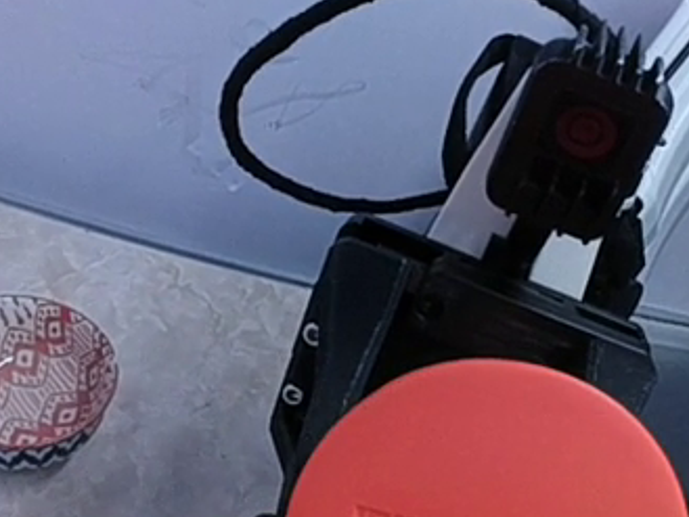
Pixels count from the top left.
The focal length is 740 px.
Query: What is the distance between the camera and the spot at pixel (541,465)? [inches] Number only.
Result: 3.3
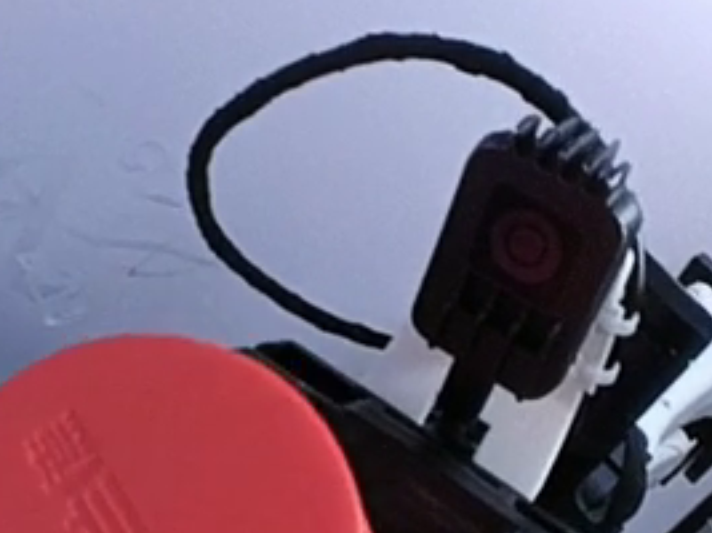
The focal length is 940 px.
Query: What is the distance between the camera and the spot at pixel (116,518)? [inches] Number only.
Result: 3.6
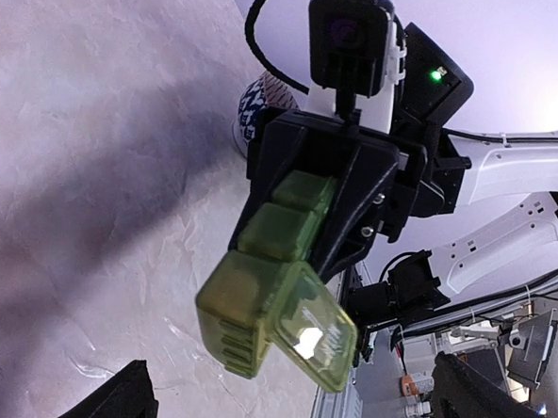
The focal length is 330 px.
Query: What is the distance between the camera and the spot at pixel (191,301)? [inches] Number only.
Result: 7.9
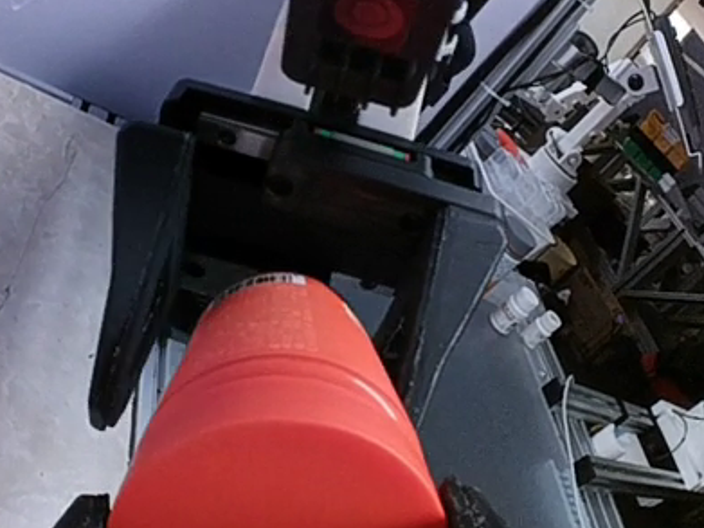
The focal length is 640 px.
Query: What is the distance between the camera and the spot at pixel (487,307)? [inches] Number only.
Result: 31.7
